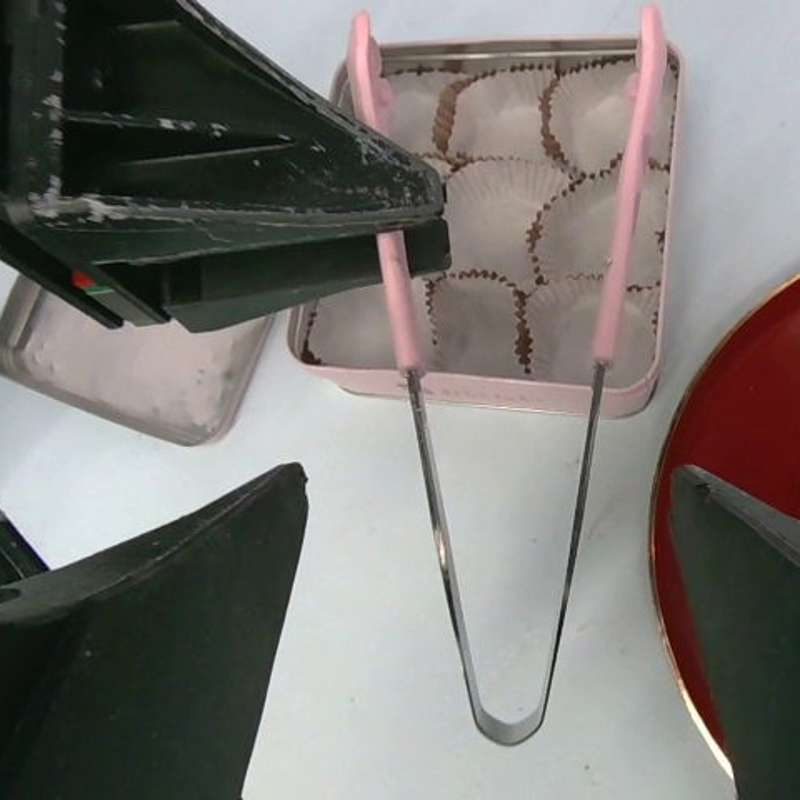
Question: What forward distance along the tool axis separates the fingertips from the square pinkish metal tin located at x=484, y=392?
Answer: Around 4.8 in to go.

